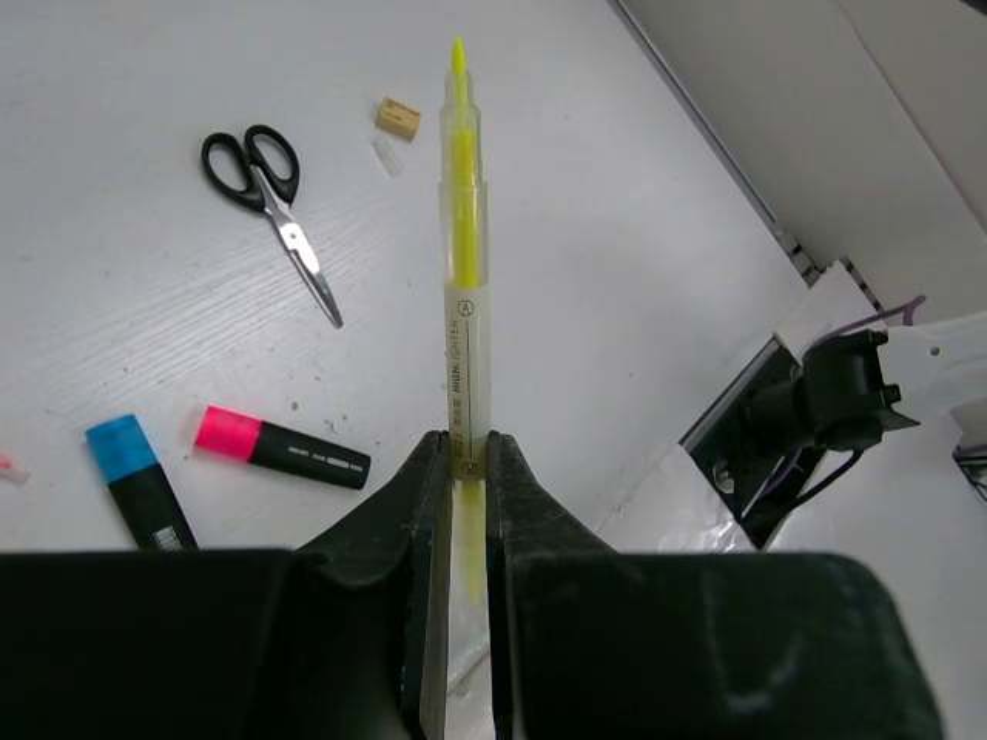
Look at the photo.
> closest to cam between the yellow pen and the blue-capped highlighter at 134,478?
Checking the yellow pen against the blue-capped highlighter at 134,478, the one with less depth is the yellow pen.
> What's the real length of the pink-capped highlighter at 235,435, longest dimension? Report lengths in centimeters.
The maximum extent of the pink-capped highlighter at 235,435 is roughly 10.2 centimeters.
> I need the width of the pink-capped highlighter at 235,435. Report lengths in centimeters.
From the image, the width of the pink-capped highlighter at 235,435 is estimated at 2.4 centimeters.
